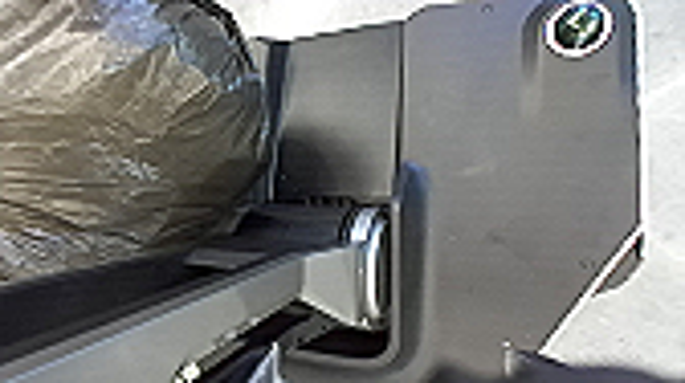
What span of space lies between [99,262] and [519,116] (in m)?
0.394

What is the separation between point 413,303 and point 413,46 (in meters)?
0.289

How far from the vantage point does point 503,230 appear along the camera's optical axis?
0.368m

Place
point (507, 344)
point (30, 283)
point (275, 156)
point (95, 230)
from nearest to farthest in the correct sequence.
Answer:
point (30, 283) → point (95, 230) → point (507, 344) → point (275, 156)

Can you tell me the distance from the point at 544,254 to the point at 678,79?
40.4 centimetres

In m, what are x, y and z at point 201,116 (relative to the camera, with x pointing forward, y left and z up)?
(0.267, 0.101, 0.055)

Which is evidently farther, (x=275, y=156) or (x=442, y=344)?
(x=275, y=156)

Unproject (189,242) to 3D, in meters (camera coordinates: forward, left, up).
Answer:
(0.305, 0.126, -0.042)

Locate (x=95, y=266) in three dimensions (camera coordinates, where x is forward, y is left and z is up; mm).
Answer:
(246, 164, -51)

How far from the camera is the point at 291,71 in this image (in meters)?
0.529

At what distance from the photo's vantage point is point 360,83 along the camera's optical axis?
0.483 meters

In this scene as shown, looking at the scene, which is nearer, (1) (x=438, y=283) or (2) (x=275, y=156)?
(1) (x=438, y=283)

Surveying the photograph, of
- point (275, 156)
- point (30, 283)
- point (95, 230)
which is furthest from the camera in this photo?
point (275, 156)

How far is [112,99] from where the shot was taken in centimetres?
23.3

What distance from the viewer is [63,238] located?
0.822ft

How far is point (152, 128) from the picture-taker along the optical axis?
251mm

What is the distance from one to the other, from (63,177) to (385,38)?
0.393 meters

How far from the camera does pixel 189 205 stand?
0.297m

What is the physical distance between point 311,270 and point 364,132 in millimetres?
242

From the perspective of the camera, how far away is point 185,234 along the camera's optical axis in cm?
30.6

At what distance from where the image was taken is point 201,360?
21.3 cm

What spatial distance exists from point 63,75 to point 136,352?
172mm
